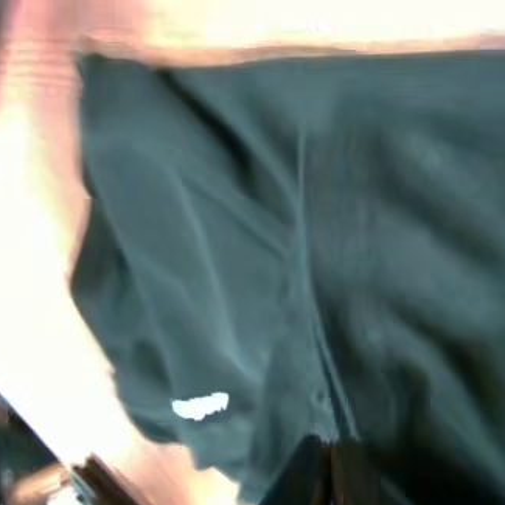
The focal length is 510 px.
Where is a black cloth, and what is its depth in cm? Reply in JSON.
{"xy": [502, 233], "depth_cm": 14.8}
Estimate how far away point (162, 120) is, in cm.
21.1
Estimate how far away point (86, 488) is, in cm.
45.4
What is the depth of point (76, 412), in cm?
47.8
